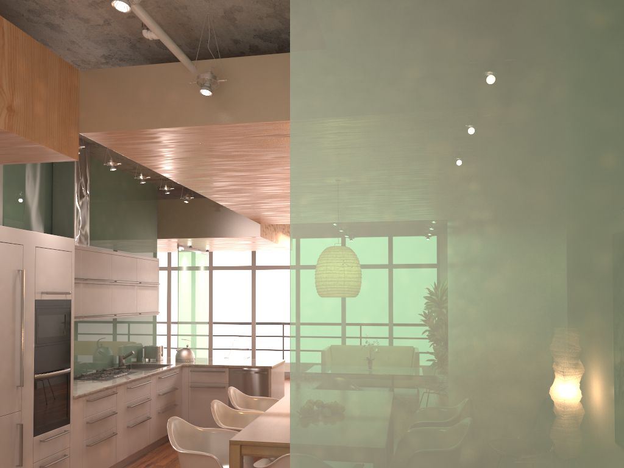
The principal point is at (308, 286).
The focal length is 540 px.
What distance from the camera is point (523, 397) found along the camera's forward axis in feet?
6.17

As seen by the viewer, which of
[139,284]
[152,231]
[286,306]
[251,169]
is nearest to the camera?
[251,169]

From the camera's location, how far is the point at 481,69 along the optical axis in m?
1.93

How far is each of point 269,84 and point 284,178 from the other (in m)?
1.53

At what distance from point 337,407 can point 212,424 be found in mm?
5240

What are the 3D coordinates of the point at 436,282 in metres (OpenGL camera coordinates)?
(0.46, 0.01, -1.95)

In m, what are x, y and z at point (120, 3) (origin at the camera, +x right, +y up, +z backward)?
(-0.75, 1.13, -2.15)

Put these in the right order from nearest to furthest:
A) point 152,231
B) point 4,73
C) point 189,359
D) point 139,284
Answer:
point 4,73
point 139,284
point 189,359
point 152,231

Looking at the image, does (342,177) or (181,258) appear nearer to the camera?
(342,177)

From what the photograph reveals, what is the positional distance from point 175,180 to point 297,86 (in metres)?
2.91

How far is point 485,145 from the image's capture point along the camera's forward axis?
1924mm

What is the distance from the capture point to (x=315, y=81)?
204 cm

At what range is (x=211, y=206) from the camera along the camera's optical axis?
7.72 meters

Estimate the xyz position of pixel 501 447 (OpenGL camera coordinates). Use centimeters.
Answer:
(68, -57, -189)

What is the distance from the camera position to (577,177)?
6.12ft

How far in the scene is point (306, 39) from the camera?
205cm

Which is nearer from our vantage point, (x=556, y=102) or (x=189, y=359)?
(x=556, y=102)

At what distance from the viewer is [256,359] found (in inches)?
294

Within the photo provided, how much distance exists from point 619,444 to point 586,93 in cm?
121

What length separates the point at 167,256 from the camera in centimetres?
1253

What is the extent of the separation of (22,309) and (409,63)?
3.40 metres

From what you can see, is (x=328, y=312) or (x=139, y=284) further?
(x=139, y=284)

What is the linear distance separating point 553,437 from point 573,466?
116mm
